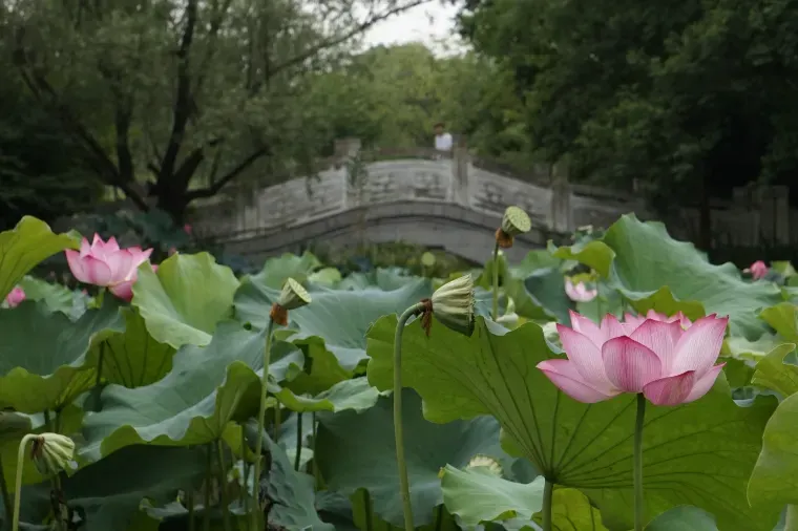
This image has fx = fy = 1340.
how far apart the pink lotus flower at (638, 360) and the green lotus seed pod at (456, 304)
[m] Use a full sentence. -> Going straight from the pink lotus flower at (638, 360) to the green lotus seed pod at (456, 304) covers 0.2 metres.
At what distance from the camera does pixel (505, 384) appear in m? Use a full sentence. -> Along the camera's viewing axis, pixel (505, 384) is 1.7 metres out.
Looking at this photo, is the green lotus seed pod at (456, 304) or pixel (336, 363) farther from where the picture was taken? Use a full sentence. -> Between the green lotus seed pod at (456, 304) and pixel (336, 363), the greater distance from the camera belongs to pixel (336, 363).
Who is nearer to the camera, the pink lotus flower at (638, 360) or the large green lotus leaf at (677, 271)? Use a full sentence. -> Between the pink lotus flower at (638, 360) and the large green lotus leaf at (677, 271), the lens is nearest to the pink lotus flower.
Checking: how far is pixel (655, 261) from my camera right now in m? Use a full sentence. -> Measured from the camera, pixel (655, 261) is 2.9 metres away.
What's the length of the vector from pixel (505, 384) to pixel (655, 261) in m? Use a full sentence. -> Measured point to point, pixel (505, 384) and pixel (655, 261) are 1.3 metres apart.
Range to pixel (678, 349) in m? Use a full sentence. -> The camera sees pixel (678, 349) at a depth of 1.6 metres.
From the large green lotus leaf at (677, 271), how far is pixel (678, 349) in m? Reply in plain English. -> Straight-line distance, the large green lotus leaf at (677, 271) to pixel (678, 349): 1.4 metres.
